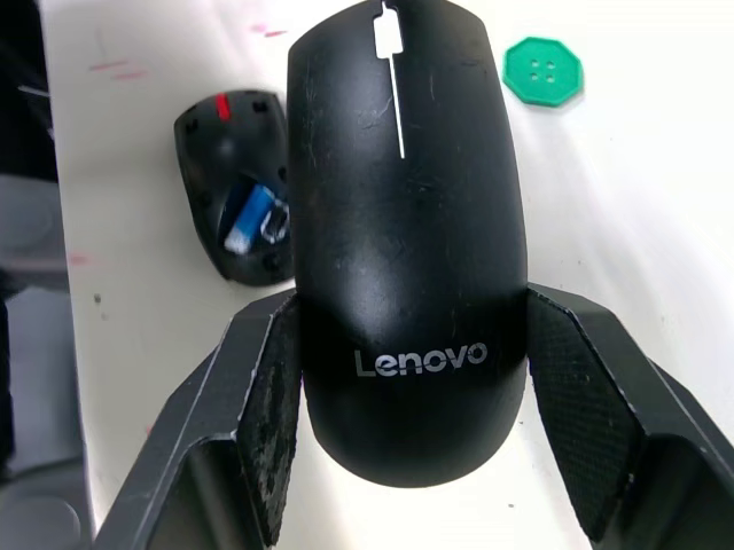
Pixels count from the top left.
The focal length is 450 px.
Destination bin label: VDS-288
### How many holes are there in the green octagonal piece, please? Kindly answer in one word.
Four

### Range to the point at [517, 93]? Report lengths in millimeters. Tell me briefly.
253 millimetres from the camera.

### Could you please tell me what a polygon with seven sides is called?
A heptagon

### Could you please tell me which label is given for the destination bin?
The destination bin label is VDS-288.

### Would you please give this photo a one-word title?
Gripped

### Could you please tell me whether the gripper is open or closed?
The gripper is closed around an object.

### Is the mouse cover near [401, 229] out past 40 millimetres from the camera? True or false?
true

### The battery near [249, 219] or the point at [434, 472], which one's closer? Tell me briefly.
The point at [434, 472], by the look of it.

